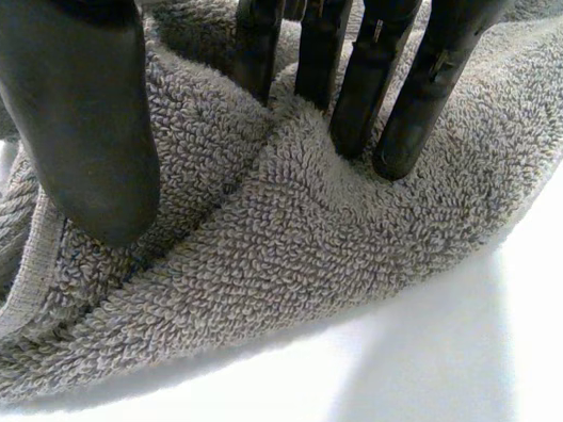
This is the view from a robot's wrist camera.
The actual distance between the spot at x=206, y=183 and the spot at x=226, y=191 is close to 0.7 centimetres.
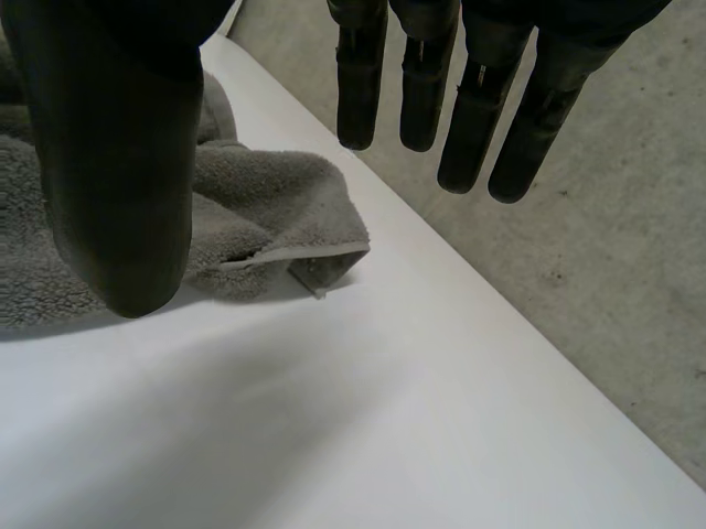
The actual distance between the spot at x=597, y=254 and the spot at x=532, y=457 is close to 32.6 centimetres.
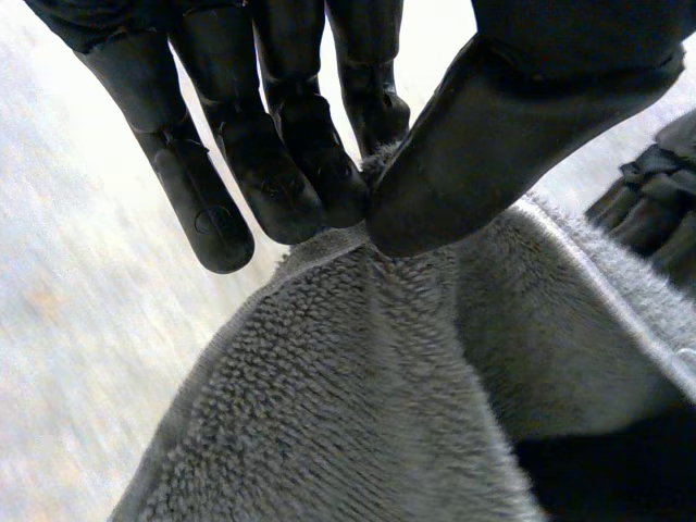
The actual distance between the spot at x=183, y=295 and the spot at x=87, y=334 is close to 12.7 centimetres.
